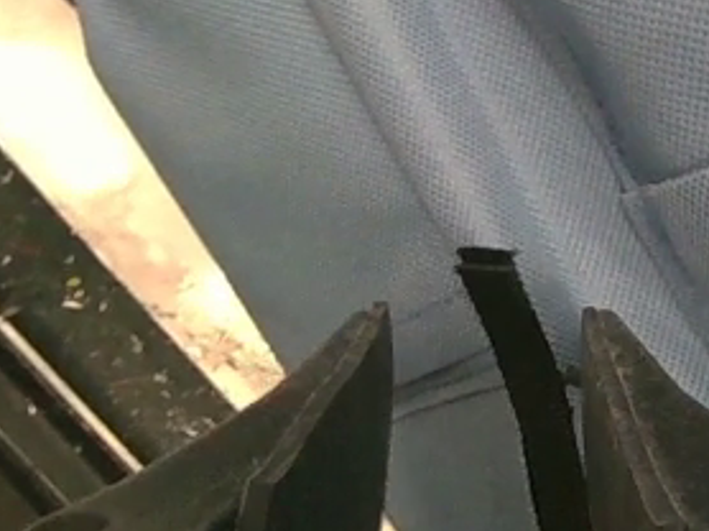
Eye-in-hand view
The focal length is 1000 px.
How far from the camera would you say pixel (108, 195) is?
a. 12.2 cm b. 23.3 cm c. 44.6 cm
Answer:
b. 23.3 cm
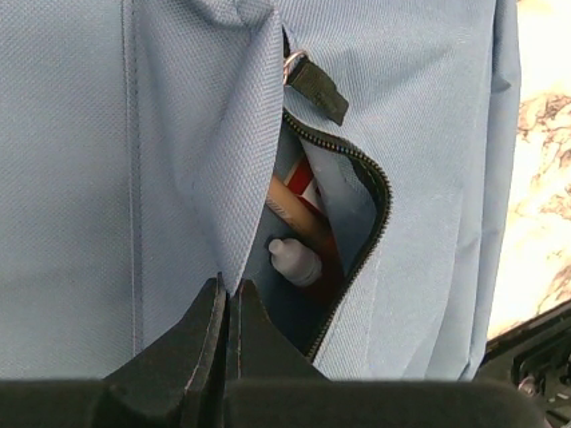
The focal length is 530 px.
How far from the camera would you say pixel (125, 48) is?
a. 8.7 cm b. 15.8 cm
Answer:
b. 15.8 cm
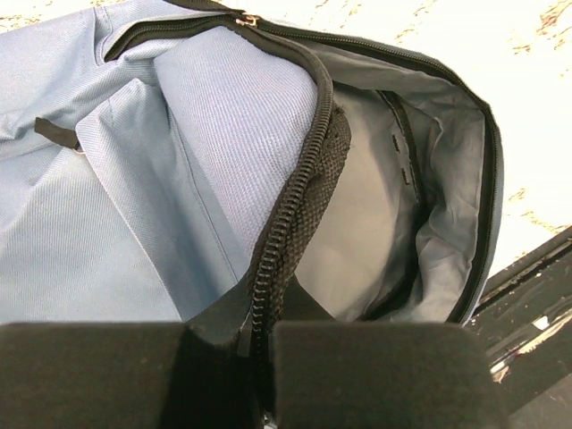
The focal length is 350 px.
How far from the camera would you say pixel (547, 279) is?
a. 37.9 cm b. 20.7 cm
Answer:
a. 37.9 cm
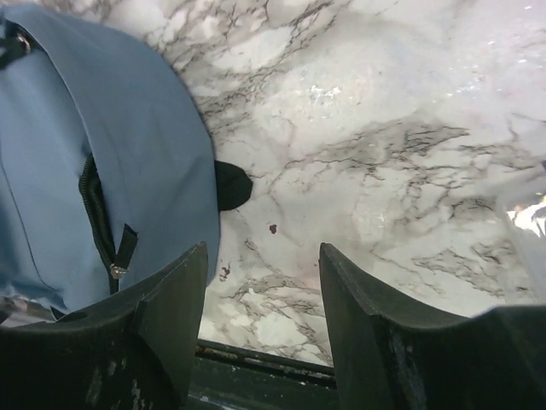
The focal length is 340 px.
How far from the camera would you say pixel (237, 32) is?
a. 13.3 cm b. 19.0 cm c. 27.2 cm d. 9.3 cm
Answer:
c. 27.2 cm
